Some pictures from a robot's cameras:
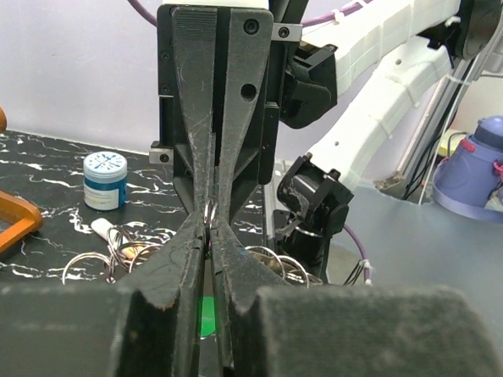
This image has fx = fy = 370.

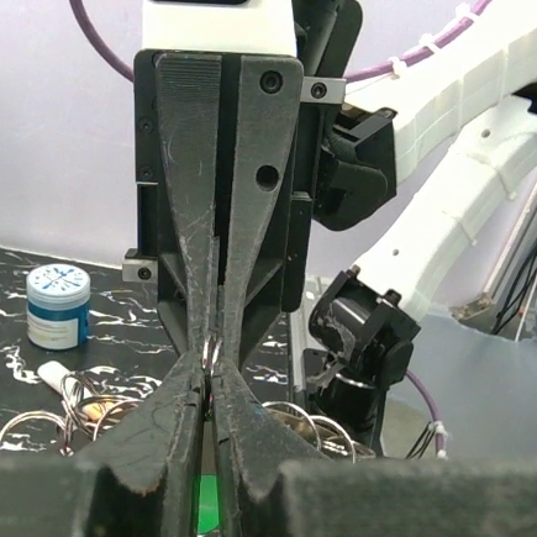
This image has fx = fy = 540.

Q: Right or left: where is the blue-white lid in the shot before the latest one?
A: left
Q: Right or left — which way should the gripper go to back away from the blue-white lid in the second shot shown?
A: right
